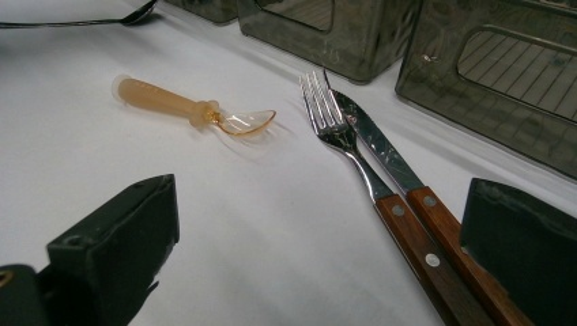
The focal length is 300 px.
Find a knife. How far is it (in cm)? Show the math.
Location: (436, 216)
Edge pixels: (418, 215), (439, 200)
Size in pixels = √((439 - 418)² + (215 - 200)²) = 26 px
Real size ≈ 1.3 cm
Depth = focal length · real size / size in pixels = 300 · 1.3 / 26 = 15.0 cm
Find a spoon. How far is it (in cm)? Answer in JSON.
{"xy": [136, 93], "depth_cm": 21.1}
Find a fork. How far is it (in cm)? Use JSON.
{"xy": [457, 306], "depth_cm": 11.3}
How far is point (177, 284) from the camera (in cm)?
13.1
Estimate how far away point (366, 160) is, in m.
0.172
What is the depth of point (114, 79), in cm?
24.8
